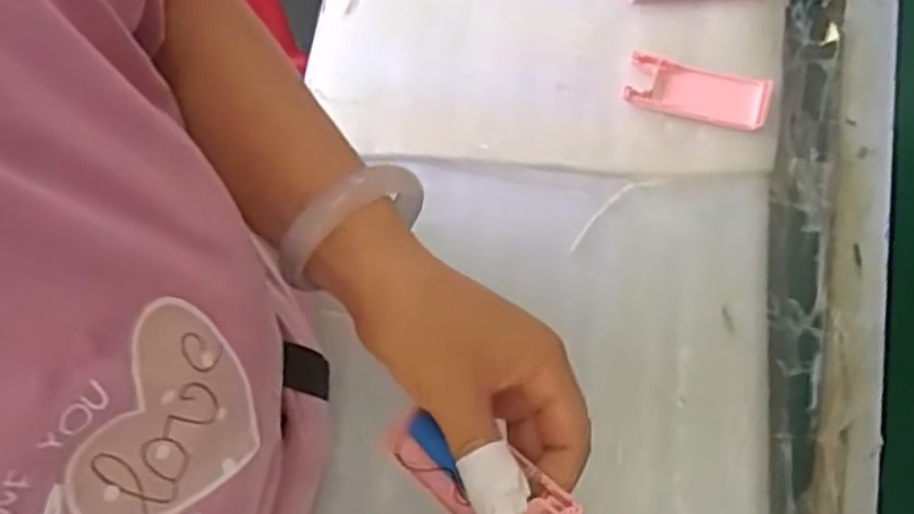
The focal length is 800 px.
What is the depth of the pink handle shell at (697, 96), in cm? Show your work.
Edges: (626, 78), (770, 109)
Real span ≈ 10.8 cm
Apparent span = √((770 − 626)² + (109 − 78)²) = 147 px
Depth = focal length × real span ÷ apparent span = 800 × 10.8 ÷ 147 = 58.8 cm
